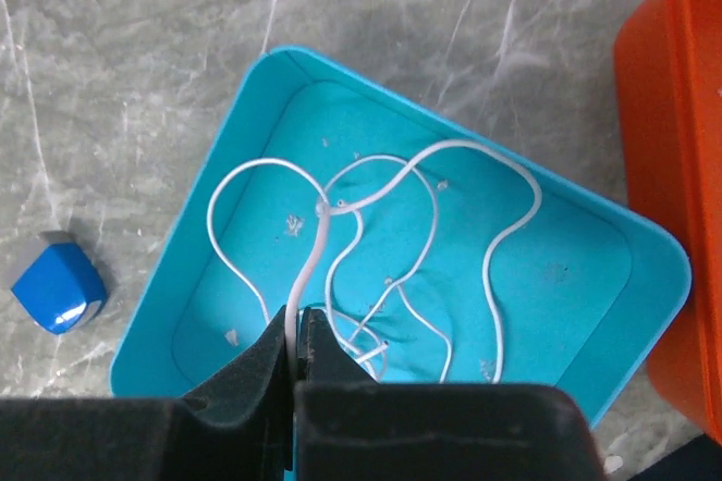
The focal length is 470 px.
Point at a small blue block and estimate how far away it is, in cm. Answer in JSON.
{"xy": [54, 282], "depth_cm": 26.9}
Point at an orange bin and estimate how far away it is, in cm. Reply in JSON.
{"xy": [719, 162], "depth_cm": 19.9}
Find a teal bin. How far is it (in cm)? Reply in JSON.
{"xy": [590, 276], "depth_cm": 21.6}
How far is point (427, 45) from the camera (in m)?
0.227
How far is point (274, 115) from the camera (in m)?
0.238
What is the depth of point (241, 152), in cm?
22.4
